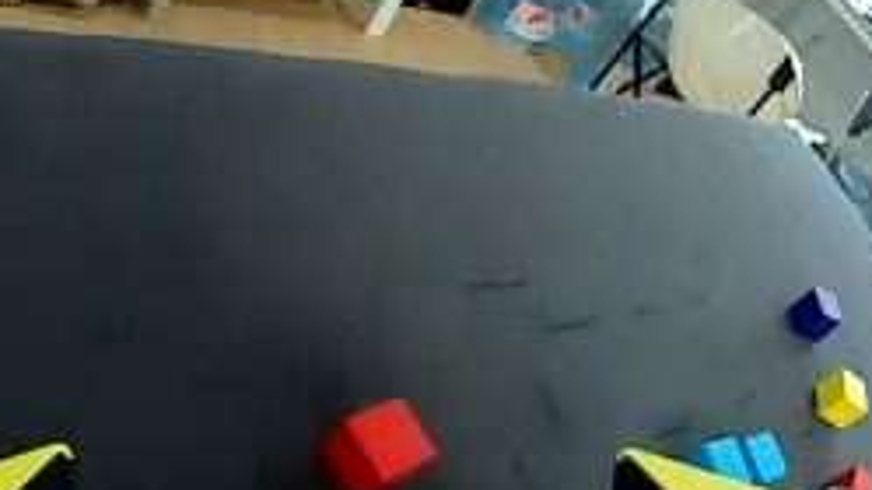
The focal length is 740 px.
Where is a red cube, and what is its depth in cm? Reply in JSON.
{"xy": [383, 446], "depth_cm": 28.1}
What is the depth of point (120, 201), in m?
0.345
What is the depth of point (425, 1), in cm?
205.3
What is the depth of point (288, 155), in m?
0.415
